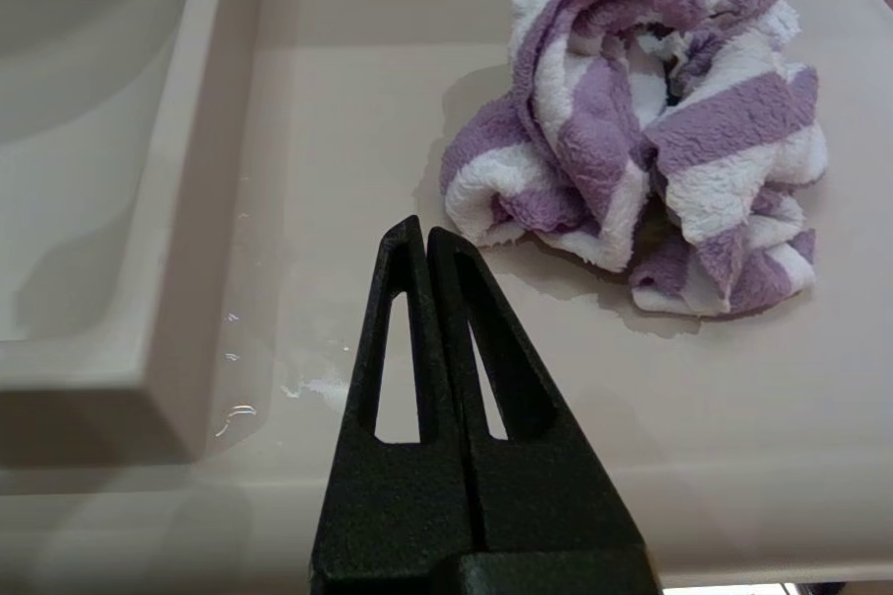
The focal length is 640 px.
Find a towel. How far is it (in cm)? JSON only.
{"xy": [637, 139], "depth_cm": 23.1}
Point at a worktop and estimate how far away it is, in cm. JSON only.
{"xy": [885, 328], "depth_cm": 23.5}
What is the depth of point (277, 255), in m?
0.268
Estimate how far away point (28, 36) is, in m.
0.400
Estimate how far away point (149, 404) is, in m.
0.184
